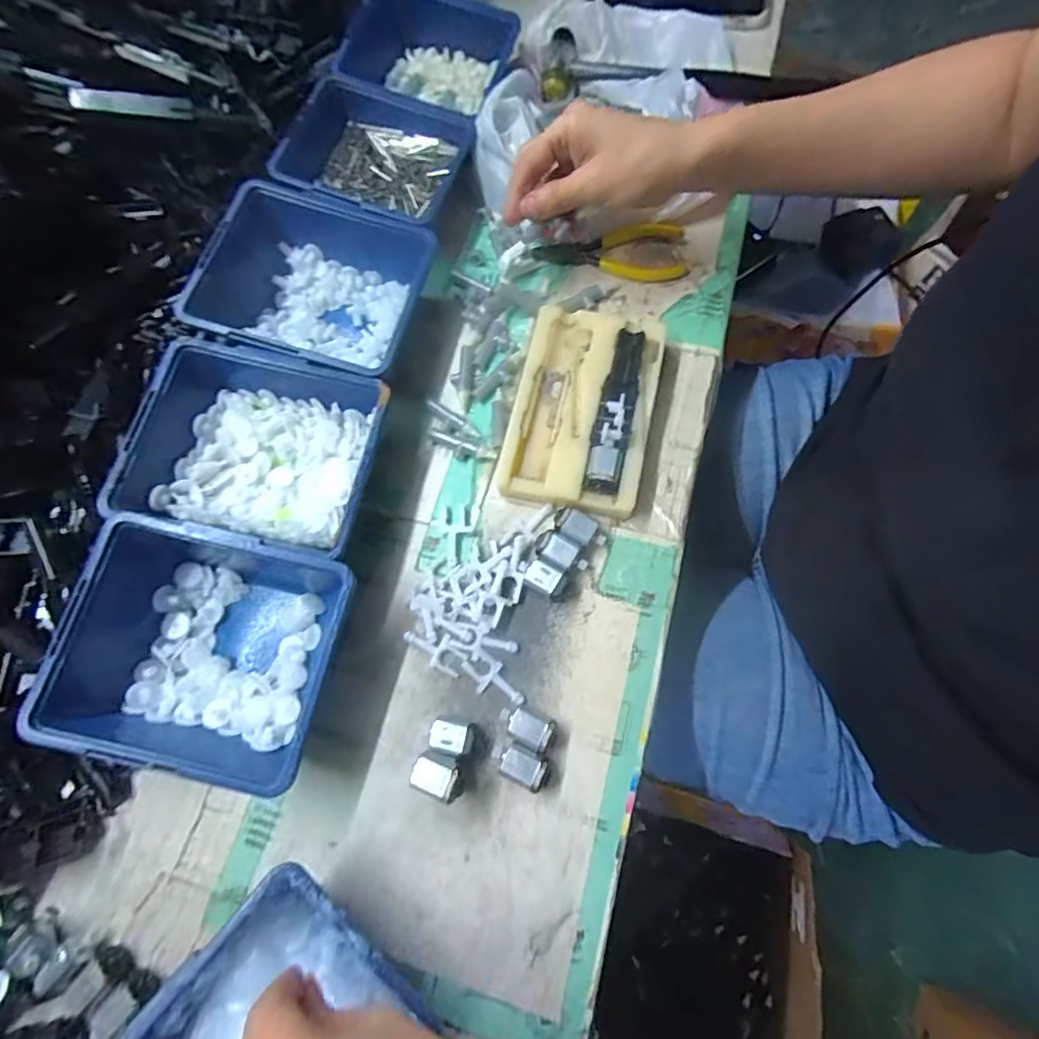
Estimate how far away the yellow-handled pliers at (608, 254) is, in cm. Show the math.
Edge pixels: (533, 257), (685, 240)
Real span across the view ≈ 11.6 cm
Apparent span = √((685 − 533)² + (257 − 240)²) = 153 px
Focal length ≈ 540 px
Depth = focal length × real span ÷ apparent span = 540 × 11.6 ÷ 153 = 40.9 cm
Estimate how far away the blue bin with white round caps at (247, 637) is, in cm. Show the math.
Edge pixels: (56, 629), (319, 692)
Real span across the view ≈ 15.2 cm
Apparent span = √((319 − 56)² + (692 − 629)²) = 270 px
Depth = focal length × real span ÷ apparent span = 540 × 15.2 ÷ 270 = 30.4 cm
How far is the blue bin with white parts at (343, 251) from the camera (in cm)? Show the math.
Edge pixels: (204, 249), (412, 309)
Real span across the view ≈ 15.1 cm
Apparent span = √((412 − 204)² + (309 − 249)²) = 216 px
Depth = focal length × real span ÷ apparent span = 540 × 15.1 ÷ 216 = 37.8 cm
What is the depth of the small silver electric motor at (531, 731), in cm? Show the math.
Edge pixels: (507, 718), (554, 741)
Real span across the view ≈ 3.0 cm
Apparent span = √((554 − 507)² + (741 − 718)²) = 52 px
Depth = focal length × real span ÷ apparent span = 540 × 3.0 ÷ 52 = 31.2 cm
